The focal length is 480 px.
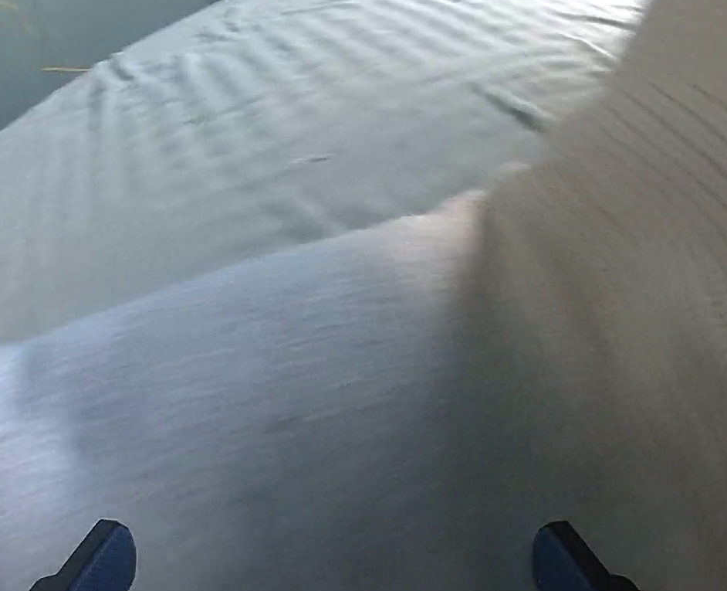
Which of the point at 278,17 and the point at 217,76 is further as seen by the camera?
the point at 278,17

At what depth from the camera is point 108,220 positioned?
0.323m

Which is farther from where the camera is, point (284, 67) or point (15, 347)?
point (284, 67)

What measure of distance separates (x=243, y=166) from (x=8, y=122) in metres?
1.501

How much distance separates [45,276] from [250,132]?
192 mm

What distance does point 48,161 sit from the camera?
425 millimetres

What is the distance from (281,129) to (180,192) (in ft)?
0.296

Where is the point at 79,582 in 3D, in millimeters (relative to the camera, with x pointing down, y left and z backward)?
(56, 59, -72)

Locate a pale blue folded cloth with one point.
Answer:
(251, 405)

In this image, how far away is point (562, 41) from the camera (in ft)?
1.366

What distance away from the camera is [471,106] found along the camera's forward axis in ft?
1.110

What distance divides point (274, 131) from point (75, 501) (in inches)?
11.33

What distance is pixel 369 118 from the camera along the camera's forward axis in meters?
0.342

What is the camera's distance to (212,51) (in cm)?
50.0

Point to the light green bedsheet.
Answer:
(251, 104)

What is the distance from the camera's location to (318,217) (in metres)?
0.283

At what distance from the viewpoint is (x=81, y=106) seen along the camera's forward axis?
49.9cm

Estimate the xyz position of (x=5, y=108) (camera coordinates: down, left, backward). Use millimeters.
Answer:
(-696, 1155, -1173)

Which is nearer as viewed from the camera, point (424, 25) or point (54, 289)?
point (54, 289)
